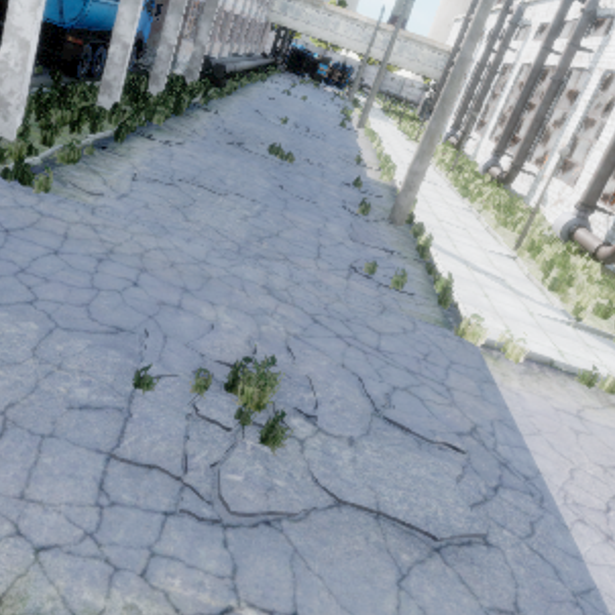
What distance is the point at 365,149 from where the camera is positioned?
32321 millimetres

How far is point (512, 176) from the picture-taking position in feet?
112

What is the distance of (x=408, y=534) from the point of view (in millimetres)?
6404

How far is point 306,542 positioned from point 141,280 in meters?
5.00

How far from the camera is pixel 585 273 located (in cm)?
2149

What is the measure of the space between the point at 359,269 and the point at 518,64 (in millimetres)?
35764

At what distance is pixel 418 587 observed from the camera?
229 inches

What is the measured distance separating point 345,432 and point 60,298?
391 cm

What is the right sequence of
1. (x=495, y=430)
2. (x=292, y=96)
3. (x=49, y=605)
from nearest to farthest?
1. (x=49, y=605)
2. (x=495, y=430)
3. (x=292, y=96)

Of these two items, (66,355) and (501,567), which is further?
(66,355)

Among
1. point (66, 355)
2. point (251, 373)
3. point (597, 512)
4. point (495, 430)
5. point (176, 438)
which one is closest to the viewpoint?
point (176, 438)

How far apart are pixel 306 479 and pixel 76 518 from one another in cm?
235

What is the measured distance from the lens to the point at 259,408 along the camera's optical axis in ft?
24.0

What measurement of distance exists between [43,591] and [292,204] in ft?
43.5

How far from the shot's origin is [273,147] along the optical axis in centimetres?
2224

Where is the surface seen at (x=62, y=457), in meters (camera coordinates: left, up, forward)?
(2.15, -1.29, 5.59)

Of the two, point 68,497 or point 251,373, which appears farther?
point 251,373

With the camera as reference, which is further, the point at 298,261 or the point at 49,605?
the point at 298,261

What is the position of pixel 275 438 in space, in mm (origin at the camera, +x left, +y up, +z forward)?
(351, -1333, 6774)

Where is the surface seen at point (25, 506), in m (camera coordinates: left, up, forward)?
(2.20, -1.52, 4.98)

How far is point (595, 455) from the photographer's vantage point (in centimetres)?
951

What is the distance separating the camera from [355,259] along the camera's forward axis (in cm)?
1418

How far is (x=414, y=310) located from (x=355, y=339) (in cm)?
260
